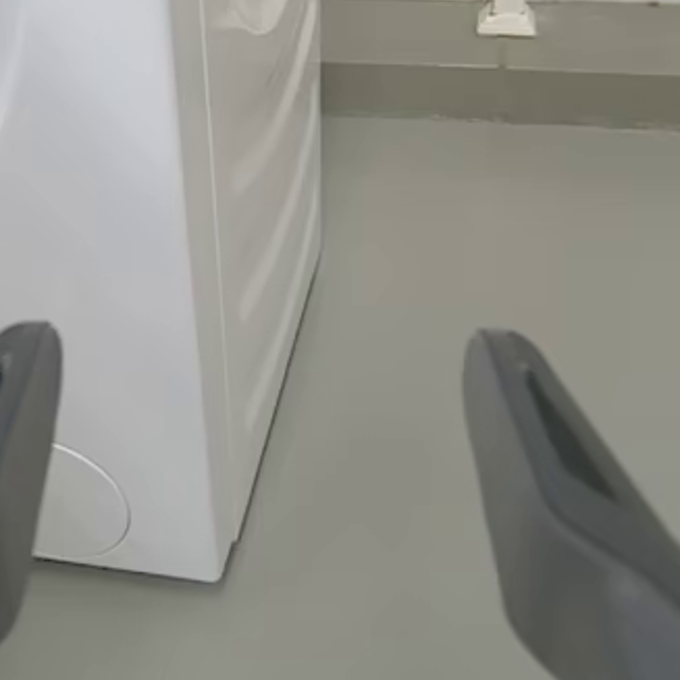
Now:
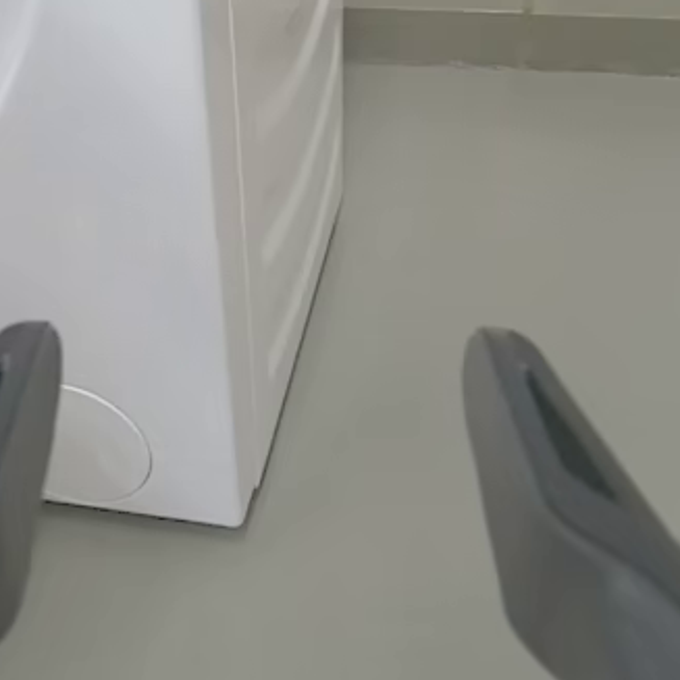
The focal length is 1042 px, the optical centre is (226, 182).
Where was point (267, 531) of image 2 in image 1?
[246, 585]
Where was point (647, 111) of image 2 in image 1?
[620, 163]
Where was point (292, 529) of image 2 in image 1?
[268, 584]
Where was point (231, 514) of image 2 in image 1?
[210, 569]
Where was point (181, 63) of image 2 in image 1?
[157, 128]
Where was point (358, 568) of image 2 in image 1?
[334, 624]
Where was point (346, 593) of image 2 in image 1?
[321, 649]
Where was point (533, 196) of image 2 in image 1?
[508, 248]
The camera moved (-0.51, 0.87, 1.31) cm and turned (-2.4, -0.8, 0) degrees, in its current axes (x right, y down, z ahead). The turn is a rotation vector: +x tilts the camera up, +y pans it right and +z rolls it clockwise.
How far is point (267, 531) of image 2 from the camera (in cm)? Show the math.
Same point in image 1: (246, 585)
Lens distortion: small
Corrected for the turn = (246, 585) rotated by (2.4, 0.8, 0) degrees = (260, 536)
Parallax in x = 260 - 267 = -7 px, too small to triangulate
Depth ~ 65.5 cm
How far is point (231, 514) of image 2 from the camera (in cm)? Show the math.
Same point in image 1: (210, 569)
Lens distortion: small
Corrected for the turn = (210, 569) rotated by (2.4, 0.8, 0) degrees = (225, 520)
Parallax in x = 225 - 231 = -6 px, too small to triangulate
Depth ~ 62.3 cm
